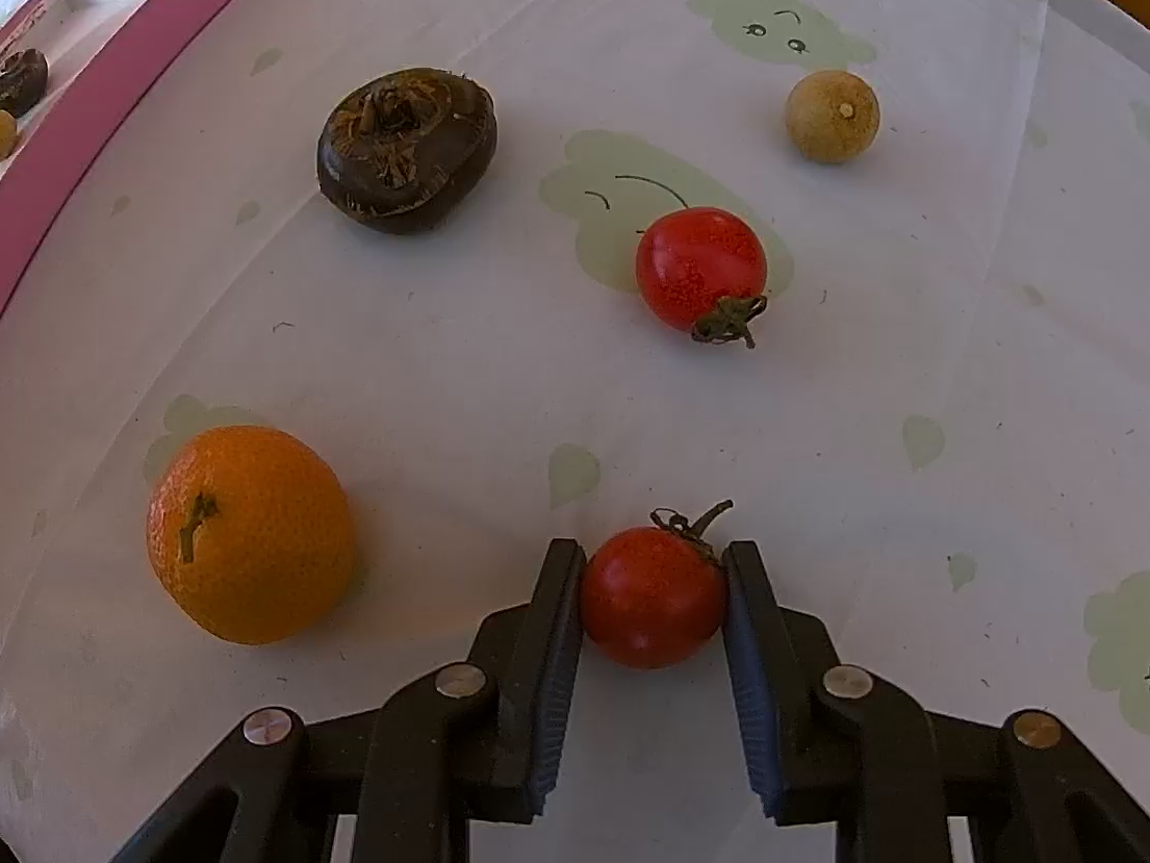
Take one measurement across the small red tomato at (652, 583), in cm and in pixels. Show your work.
Physical span ≈ 2.5 cm
Edge pixels: (584, 580), (725, 587)
Span in the image = √((725 - 584)² + (587 - 580)²) = 141 px
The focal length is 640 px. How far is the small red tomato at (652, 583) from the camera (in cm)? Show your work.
Depth = focal length · physical span / span in the image = 640 · 2.5 / 141 = 11.3 cm
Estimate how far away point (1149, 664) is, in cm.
11.6
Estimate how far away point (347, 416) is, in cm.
13.0
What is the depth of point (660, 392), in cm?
13.7
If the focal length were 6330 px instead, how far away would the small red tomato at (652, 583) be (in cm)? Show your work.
Depth = focal length · physical span / span in the image = 6330 · 2.5 / 141 = 112.2 cm
